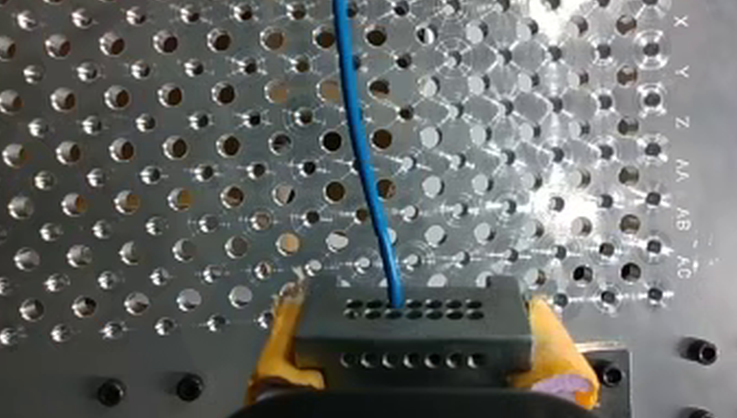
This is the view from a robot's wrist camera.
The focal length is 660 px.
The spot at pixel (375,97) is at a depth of 26 centimeters.
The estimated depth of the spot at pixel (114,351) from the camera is 27 centimeters.
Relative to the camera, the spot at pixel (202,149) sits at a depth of 26 centimeters.
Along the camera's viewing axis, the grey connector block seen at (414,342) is 11 centimeters out.
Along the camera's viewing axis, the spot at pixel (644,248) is 27 centimeters out.
